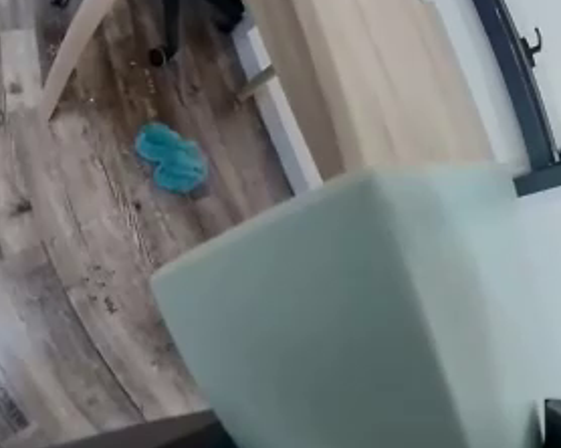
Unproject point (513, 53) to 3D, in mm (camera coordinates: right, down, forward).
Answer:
(708, -613, 757)

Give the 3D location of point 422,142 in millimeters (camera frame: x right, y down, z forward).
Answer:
(114, -72, 234)

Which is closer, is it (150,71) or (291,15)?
(291,15)

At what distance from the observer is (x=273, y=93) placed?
1213 millimetres

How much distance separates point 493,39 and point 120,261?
1278 millimetres

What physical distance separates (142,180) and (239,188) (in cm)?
31.1

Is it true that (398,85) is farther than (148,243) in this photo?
No

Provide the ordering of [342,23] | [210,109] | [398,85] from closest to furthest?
[342,23] < [398,85] < [210,109]

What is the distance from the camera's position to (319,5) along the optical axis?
177mm

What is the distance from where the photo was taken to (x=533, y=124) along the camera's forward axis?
766 mm

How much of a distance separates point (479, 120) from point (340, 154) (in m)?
0.630

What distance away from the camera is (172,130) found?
3.099 ft

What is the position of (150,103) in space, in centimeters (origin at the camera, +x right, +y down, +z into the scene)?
(-38.9, -34.3, 91.6)

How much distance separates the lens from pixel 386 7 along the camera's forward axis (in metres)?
0.282

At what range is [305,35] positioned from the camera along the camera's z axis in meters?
0.179

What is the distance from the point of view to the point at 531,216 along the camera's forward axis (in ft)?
2.837

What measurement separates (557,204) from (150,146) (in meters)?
1.328

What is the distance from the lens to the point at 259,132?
118.9 cm

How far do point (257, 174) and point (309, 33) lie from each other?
3.144ft

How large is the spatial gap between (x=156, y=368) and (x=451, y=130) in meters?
0.786

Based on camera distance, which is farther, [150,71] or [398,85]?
[150,71]

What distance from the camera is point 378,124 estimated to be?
0.182 m

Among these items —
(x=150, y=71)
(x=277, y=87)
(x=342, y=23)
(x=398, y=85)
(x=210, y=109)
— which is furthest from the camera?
(x=277, y=87)
